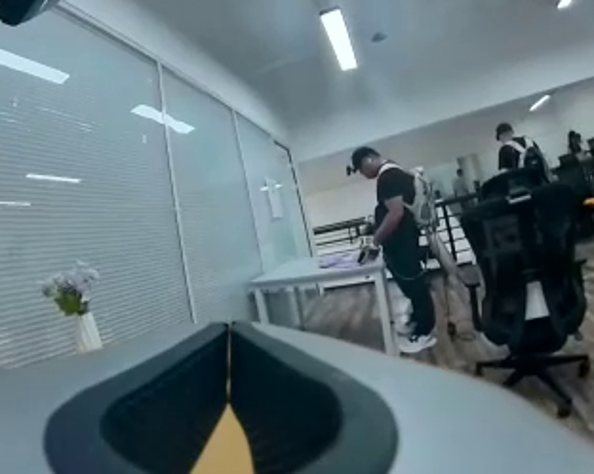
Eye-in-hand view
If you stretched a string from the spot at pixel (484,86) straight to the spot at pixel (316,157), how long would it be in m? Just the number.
2.52
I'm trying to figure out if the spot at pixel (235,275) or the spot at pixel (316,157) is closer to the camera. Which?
spot at pixel (235,275)
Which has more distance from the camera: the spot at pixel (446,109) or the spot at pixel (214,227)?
spot at pixel (446,109)
